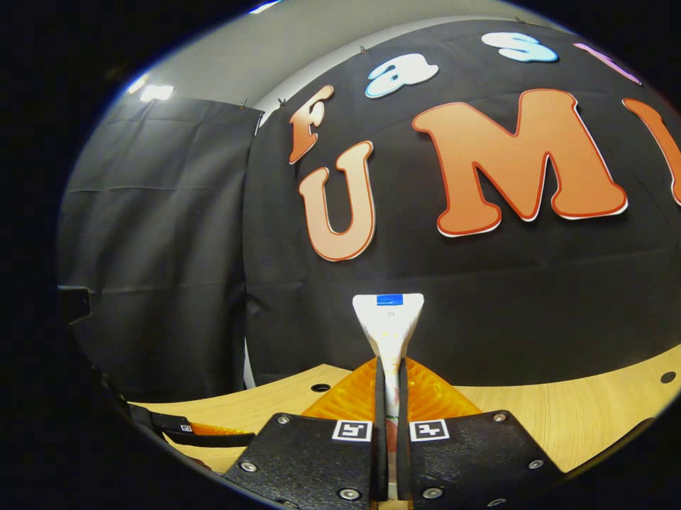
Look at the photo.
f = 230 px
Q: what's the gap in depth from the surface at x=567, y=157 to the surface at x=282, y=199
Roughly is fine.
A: My estimate is 22 in.
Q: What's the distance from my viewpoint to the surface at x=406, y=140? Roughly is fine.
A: Its depth is about 16 in.
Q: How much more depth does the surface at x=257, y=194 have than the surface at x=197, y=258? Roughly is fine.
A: Depth difference is 5 in.
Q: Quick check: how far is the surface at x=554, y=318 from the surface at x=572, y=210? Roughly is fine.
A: About 8 in, straight-line.
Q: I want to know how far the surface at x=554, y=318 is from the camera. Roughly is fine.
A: Maybe 9 in.
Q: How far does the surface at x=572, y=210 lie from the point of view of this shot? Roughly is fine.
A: Estimated at 8 in.
